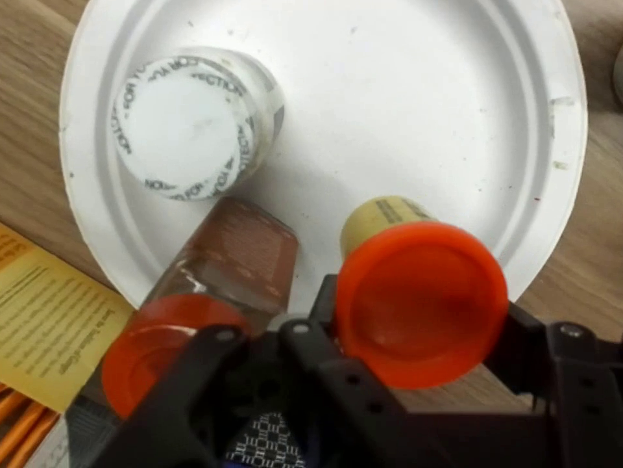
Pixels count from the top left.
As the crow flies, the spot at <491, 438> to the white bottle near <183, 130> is 4 inches.
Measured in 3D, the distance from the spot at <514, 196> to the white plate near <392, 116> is 3 inches.
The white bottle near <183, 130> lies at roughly 5 inches from the camera.
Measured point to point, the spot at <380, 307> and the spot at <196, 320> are 2 inches apart.
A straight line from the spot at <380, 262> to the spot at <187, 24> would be 5 inches long.
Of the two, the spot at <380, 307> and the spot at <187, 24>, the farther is the spot at <187, 24>.
